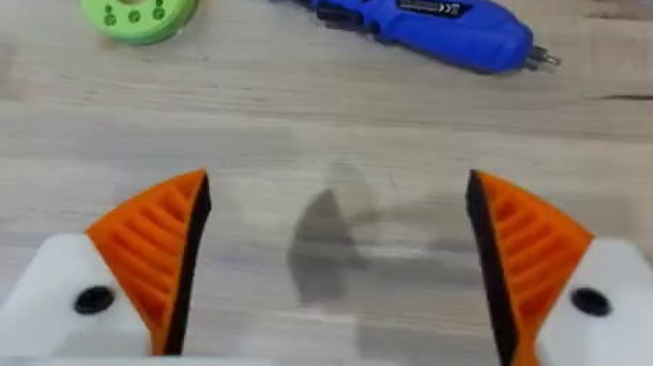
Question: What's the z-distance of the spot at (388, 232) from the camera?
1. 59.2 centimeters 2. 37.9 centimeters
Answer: 2. 37.9 centimeters

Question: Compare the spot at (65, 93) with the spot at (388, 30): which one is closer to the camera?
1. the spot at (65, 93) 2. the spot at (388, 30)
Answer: 2. the spot at (388, 30)

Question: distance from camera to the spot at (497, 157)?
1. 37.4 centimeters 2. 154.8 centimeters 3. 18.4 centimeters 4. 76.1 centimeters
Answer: 1. 37.4 centimeters

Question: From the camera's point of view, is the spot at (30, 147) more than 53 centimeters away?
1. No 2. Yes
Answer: 1. No

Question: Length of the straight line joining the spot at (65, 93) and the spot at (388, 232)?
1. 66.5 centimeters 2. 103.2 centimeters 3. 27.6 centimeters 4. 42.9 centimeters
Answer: 3. 27.6 centimeters

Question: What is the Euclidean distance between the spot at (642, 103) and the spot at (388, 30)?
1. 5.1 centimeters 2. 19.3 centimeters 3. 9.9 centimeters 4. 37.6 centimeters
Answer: 2. 19.3 centimeters

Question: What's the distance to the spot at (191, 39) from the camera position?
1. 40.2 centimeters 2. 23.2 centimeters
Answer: 1. 40.2 centimeters

